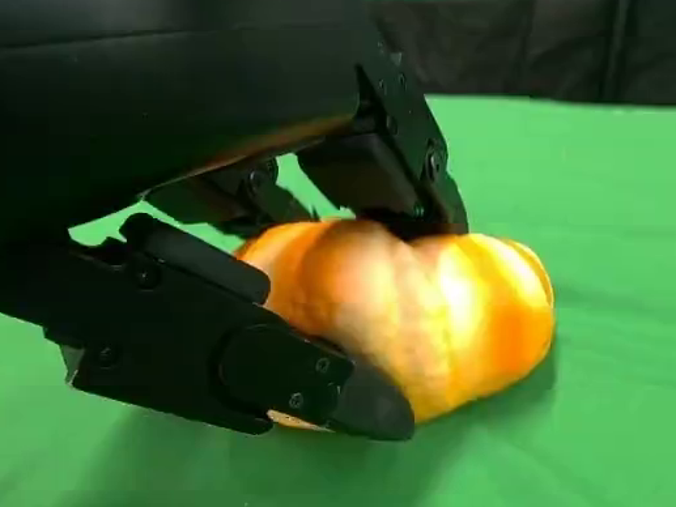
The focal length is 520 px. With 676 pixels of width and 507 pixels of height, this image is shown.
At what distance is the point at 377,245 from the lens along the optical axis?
12.6cm

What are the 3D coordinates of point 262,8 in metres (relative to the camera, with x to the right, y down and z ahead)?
(-0.011, -0.035, 0.074)

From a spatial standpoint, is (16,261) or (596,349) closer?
(16,261)

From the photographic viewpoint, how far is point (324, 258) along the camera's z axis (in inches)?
4.89

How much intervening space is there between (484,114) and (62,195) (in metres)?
0.436

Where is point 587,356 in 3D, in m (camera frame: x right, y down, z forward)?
(0.080, 0.033, 0.159)

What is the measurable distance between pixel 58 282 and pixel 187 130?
30 mm

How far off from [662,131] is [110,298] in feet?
1.340

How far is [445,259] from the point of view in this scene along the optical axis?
132 mm

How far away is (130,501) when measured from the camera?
0.130 meters

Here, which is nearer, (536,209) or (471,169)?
(536,209)

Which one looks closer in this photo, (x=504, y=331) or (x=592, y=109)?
(x=504, y=331)

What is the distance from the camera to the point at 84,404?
0.164 m

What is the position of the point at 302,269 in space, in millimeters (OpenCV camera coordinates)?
(-8, 4, 126)

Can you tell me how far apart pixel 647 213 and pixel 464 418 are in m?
0.171

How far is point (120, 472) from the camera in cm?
13.9

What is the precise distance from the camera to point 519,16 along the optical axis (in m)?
0.799

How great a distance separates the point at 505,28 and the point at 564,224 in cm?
69.2

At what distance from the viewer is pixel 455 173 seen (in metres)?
0.323

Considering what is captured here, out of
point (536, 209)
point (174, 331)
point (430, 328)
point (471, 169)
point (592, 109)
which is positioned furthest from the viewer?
point (592, 109)

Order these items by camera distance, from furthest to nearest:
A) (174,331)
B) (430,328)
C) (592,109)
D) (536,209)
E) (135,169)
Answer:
(592,109)
(536,209)
(430,328)
(174,331)
(135,169)

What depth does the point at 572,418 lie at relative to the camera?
13.7 cm
